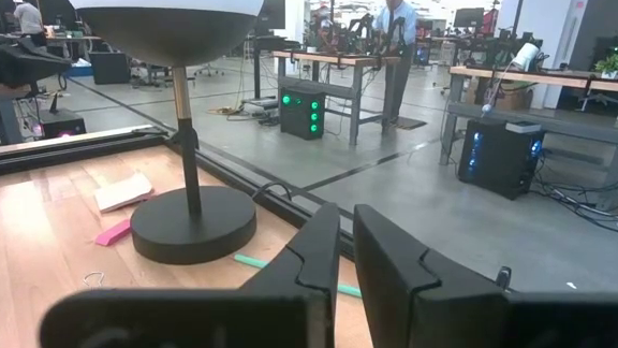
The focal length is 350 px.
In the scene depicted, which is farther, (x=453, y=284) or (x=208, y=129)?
(x=208, y=129)

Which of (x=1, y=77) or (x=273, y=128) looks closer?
(x=1, y=77)

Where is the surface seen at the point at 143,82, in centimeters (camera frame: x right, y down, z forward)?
(-272.0, -150.7, 565.6)

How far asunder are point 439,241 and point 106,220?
73.41 inches

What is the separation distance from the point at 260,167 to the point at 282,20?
252.4 cm

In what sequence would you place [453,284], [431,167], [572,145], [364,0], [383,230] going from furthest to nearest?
[364,0] > [572,145] > [431,167] > [383,230] > [453,284]

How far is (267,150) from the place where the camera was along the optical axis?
335.6cm

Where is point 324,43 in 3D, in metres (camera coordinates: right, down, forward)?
(0.161, -1.346, 3.552)

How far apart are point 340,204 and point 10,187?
197.1 centimetres

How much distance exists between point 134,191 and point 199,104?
4.79m

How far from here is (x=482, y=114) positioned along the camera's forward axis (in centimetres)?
291.1

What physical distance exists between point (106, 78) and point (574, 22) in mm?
6544

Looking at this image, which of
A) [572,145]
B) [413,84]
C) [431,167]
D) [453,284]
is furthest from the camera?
[413,84]

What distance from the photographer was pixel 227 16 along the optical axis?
33.0 centimetres

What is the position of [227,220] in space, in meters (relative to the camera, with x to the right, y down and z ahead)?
(-0.098, 0.056, 0.420)

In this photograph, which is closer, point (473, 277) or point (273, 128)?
point (473, 277)

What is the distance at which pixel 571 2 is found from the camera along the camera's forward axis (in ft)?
13.07

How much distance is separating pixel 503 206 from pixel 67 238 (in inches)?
102.09

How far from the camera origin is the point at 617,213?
2323 millimetres

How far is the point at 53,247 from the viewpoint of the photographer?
40.3cm

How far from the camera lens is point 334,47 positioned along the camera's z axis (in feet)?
11.32

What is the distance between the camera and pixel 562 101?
348.9cm

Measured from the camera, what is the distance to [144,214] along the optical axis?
0.43 m
